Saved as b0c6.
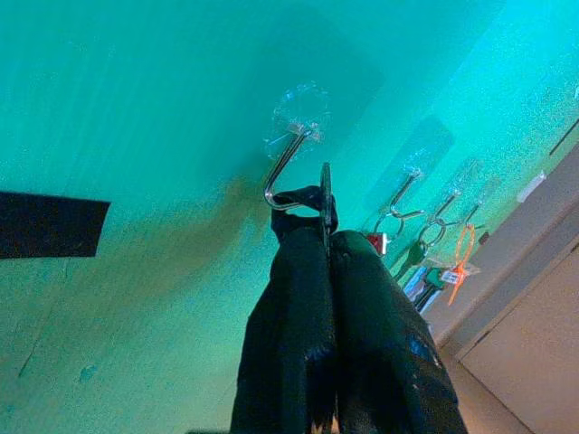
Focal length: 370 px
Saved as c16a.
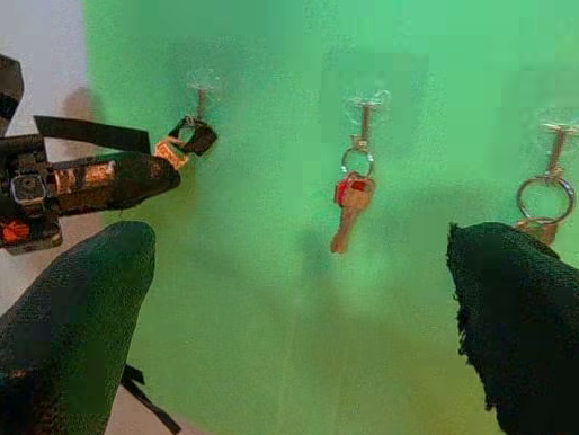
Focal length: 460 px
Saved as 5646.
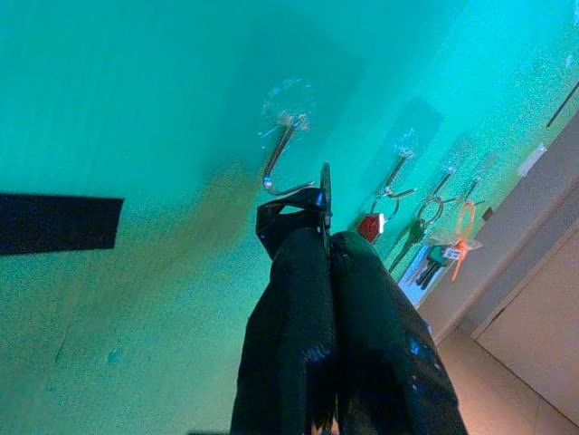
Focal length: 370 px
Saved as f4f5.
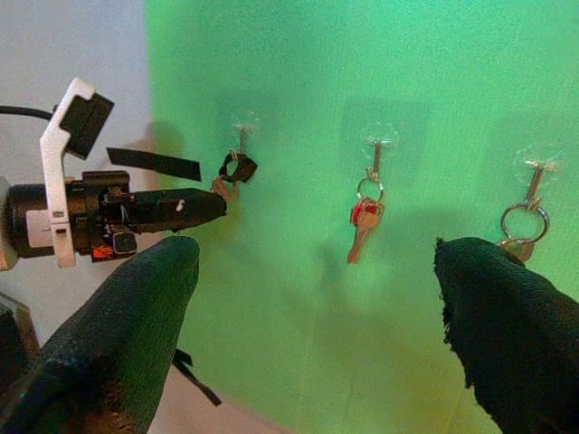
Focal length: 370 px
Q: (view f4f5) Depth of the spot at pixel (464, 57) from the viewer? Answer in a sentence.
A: The camera sees the spot at pixel (464, 57) at a depth of 0.201 metres.
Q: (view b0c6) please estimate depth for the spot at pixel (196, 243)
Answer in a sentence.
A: The depth at the spot at pixel (196, 243) is 0.112 metres.
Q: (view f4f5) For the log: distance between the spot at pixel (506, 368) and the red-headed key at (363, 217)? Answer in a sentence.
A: A string stretched from the spot at pixel (506, 368) to the red-headed key at (363, 217) would measure 0.182 metres.
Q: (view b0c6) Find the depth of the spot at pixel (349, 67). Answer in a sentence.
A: Along the camera's viewing axis, the spot at pixel (349, 67) is 0.103 metres out.
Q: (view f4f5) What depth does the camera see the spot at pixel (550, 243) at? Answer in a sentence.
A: The distance from the camera to the spot at pixel (550, 243) comes out to 0.207 metres.
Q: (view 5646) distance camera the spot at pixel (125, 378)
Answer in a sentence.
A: As far as I can tell, the spot at pixel (125, 378) is 0.145 metres from the camera.
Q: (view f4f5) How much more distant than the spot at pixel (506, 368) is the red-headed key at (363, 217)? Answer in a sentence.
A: The range offset of the red-headed key at (363, 217) beyond the spot at pixel (506, 368) is 0.180 metres.
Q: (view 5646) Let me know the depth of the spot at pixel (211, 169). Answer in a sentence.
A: The spot at pixel (211, 169) appears at a camera distance of 0.107 metres.
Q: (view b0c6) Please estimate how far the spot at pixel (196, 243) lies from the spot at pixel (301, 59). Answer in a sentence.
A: As the crow flies, the spot at pixel (196, 243) to the spot at pixel (301, 59) is 0.060 metres.
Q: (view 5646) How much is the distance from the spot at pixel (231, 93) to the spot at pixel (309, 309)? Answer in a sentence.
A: The actual distance between the spot at pixel (231, 93) and the spot at pixel (309, 309) is close to 0.061 metres.
